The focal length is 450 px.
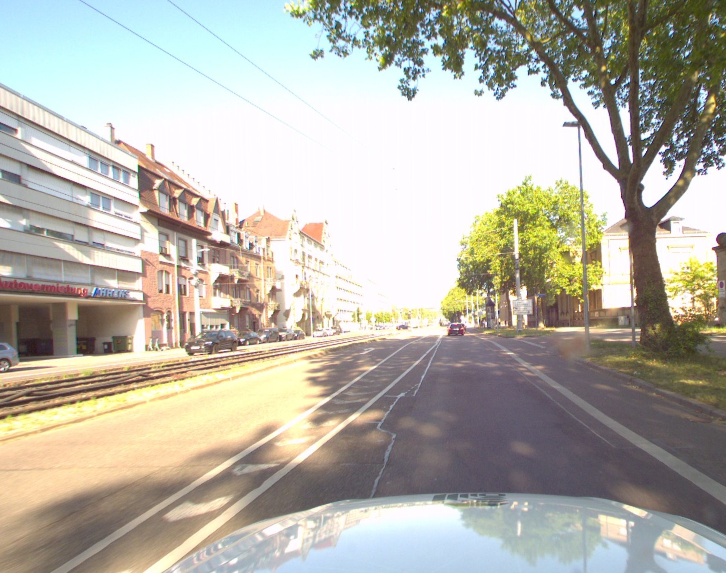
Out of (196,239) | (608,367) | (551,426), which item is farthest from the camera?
(196,239)

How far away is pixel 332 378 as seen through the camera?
1260cm

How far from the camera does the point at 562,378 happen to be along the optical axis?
35.2 feet

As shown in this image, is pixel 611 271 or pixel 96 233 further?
pixel 611 271

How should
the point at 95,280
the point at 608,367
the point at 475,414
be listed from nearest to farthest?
the point at 475,414 < the point at 608,367 < the point at 95,280

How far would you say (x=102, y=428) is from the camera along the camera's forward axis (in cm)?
772

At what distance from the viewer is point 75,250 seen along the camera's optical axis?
36.3 m

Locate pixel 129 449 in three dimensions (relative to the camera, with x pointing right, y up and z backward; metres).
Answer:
(-2.77, -2.02, -6.19)

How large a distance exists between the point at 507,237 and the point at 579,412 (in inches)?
1476

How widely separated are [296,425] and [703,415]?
259 inches

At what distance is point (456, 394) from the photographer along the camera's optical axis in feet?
30.1

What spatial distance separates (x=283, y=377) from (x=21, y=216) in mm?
27038

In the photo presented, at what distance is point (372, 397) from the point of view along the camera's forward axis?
9.23 meters

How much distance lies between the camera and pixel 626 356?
12091 mm

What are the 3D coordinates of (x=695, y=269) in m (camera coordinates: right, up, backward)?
(29.65, 1.73, -34.97)

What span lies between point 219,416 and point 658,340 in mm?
10979

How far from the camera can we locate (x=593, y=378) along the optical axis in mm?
10660

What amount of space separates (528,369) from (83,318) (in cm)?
4016

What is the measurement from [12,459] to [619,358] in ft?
43.1

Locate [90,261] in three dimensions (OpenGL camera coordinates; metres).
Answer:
(-18.57, 1.52, -37.45)

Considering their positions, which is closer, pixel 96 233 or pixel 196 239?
pixel 96 233

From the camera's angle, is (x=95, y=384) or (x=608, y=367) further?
(x=95, y=384)

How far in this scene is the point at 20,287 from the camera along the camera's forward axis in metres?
31.6
